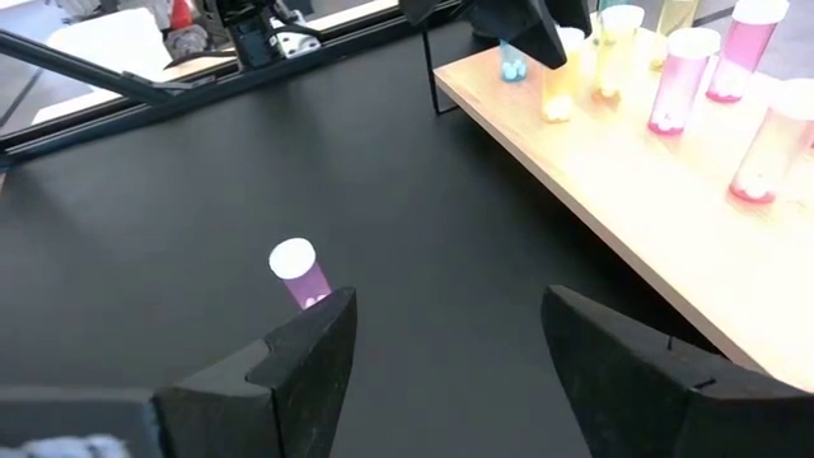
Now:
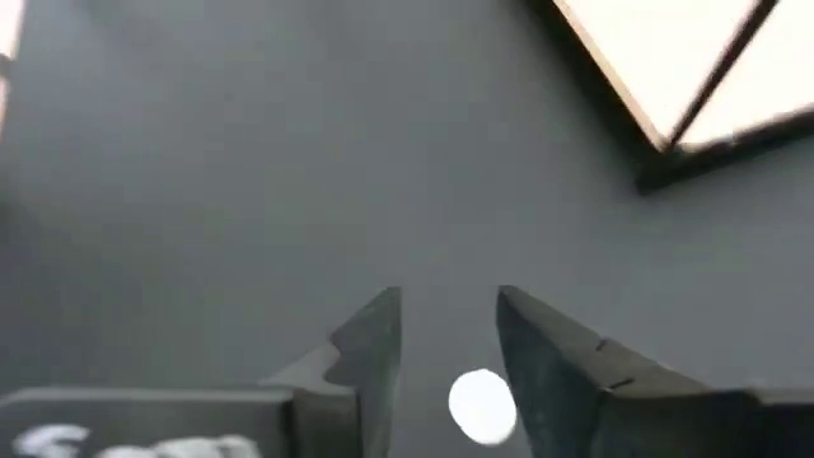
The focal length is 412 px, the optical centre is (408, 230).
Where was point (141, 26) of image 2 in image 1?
[91, 270]
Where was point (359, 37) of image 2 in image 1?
[353, 278]
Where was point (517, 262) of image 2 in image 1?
out of view
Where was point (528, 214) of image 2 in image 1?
out of view
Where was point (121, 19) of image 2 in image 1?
[69, 263]
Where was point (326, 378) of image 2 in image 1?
on the gripper
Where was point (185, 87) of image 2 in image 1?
[128, 354]
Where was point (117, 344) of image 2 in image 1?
out of view
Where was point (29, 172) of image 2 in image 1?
out of view
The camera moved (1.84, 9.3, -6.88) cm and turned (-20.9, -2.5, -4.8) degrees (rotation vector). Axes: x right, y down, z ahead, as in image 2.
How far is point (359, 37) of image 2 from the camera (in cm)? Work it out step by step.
In image 1: (353, 278)
Lens distortion: small
Corrected for the turn = (353, 278) rotated by (20.9, 2.5, 4.8) degrees = (373, 121)
Shift in y = 121 − 37 = 84 px
Pixels from centre = 121 − 230 = -109 px
Depth = (focal length × move down − pixels from centre × move ahead) / shift = (412 × 9.3 − (-109) × (-6.88)) / 84 = (3831.6 − 749.92) / 84 = 3081.68 / 84 = 36.7 cm
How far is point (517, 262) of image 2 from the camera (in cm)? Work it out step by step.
In image 1: out of view, so can't triangulate
Depth by eye ≈ 26.0 cm
